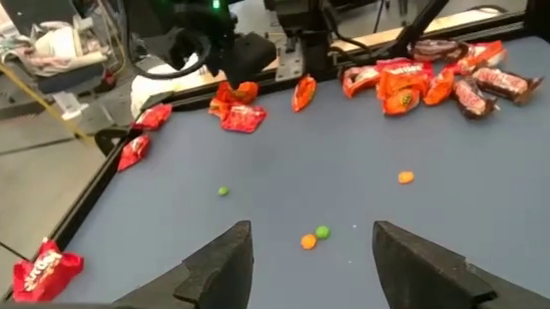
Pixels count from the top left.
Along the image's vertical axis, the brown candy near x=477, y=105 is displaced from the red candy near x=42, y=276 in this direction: up.
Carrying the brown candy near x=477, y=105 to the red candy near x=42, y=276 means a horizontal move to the left in the frame.
